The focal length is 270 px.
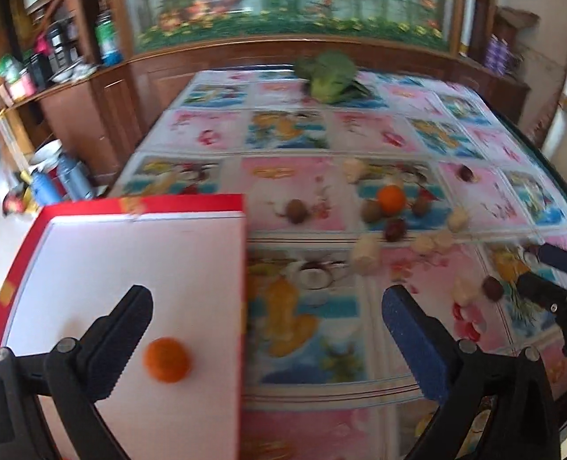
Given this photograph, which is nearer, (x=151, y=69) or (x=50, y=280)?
(x=50, y=280)

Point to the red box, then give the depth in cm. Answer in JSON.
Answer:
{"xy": [136, 203], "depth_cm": 24.7}

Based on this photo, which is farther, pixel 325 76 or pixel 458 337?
pixel 325 76

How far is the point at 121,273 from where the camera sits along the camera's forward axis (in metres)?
0.216

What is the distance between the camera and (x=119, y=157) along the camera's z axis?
1.326 metres

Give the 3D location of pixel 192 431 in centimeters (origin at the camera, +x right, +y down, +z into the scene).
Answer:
(-5.8, 13.7, 13.8)

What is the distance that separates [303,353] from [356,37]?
1.392m

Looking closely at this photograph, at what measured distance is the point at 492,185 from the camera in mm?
321

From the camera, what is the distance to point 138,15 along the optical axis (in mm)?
899

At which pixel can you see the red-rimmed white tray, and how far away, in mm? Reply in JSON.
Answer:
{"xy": [127, 256], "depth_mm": 230}

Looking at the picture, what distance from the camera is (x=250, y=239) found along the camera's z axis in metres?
0.263

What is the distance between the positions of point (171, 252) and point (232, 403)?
14.4 cm

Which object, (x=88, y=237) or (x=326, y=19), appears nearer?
(x=88, y=237)

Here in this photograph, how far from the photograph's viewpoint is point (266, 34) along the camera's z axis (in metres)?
1.056

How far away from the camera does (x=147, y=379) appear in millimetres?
158

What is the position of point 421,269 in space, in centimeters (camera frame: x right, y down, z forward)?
(13.3, 4.0, 23.7)

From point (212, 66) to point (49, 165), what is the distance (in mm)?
1124

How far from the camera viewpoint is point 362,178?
32.4 centimetres

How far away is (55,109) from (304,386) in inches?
66.41
